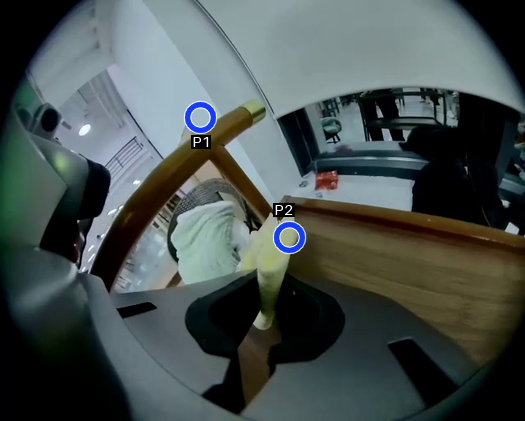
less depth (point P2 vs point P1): Point P2.
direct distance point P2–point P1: 610 millimeters.
